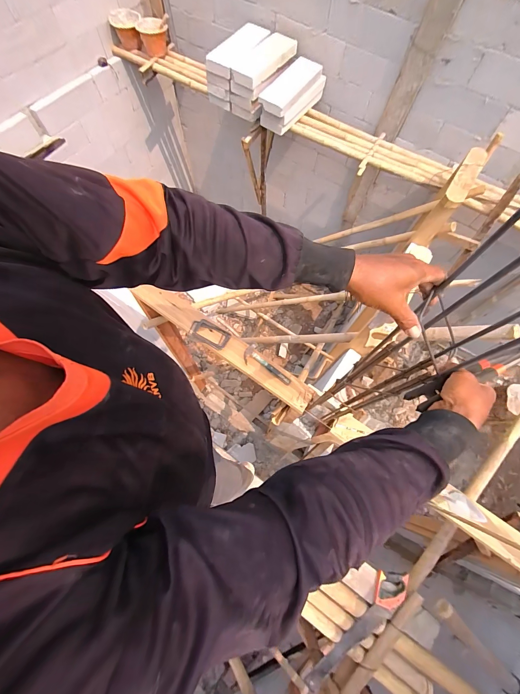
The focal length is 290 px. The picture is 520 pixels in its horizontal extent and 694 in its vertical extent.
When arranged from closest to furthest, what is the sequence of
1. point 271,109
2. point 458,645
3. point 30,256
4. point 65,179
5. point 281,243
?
point 30,256
point 65,179
point 281,243
point 458,645
point 271,109

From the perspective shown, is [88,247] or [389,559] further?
[389,559]

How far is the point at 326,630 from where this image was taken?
1.159m

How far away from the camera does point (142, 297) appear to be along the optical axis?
1223 millimetres

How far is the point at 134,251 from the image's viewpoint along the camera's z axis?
12.02 inches

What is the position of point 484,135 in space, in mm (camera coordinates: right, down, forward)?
(1436, -1354, 1843)

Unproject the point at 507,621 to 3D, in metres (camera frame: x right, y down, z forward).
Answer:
(1.052, 1.162, 1.221)

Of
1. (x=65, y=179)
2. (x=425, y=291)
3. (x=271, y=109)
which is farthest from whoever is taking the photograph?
(x=271, y=109)

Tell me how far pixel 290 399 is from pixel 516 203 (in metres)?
2.012

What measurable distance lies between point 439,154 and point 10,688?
2.858 metres

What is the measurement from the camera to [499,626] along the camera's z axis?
1.227 metres

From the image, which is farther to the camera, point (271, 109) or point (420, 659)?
point (271, 109)

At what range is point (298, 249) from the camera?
354 millimetres

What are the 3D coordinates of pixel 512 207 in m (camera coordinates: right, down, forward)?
(1.590, -0.881, 1.815)

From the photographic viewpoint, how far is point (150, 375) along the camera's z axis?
0.346m

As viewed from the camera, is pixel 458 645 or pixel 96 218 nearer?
pixel 96 218

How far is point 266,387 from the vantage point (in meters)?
1.143

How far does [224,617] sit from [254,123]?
2828mm

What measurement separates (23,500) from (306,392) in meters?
1.040

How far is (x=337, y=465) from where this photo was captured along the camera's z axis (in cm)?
32.6

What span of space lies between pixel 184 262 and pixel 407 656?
165.5cm

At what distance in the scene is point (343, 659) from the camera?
1.126m

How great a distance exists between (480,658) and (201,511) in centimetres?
172.7
